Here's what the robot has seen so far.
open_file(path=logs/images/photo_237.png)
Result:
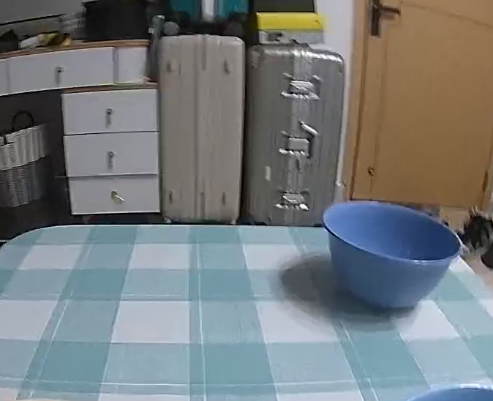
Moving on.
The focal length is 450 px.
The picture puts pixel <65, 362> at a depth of 0.37 m.
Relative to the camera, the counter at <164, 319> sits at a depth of 0.45 m.
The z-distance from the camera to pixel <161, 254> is 0.59 m.
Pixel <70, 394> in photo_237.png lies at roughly 0.33 m from the camera.
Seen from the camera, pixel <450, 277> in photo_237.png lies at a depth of 0.59 m.
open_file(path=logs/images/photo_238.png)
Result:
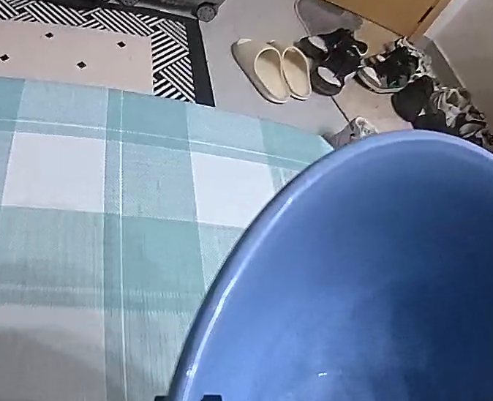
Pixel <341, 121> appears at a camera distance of 1.37 m.
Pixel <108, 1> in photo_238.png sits 1.24 m from the camera.
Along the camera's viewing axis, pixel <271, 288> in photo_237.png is 0.52 m out.
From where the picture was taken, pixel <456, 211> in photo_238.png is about 0.14 m away.
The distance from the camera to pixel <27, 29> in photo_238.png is 1.04 m.
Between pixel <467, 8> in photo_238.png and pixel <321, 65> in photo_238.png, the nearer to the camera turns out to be pixel <321, 65> in photo_238.png.
